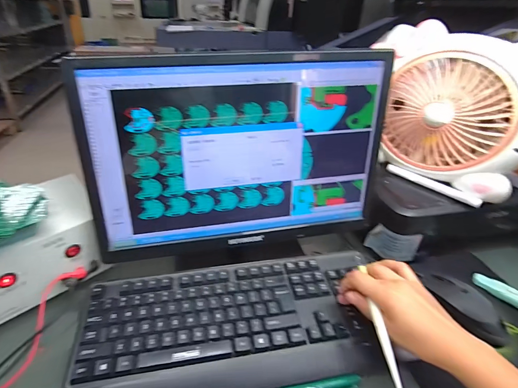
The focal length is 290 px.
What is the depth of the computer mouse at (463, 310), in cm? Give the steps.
Endpoints: (426, 273), (506, 344)
Real size ≈ 16.1 cm
Apparent size = √((506 − 426)² + (344 − 273)²) = 107 px
Depth = focal length × real size ÷ apparent size = 290 × 16.1 ÷ 107 = 43.6 cm
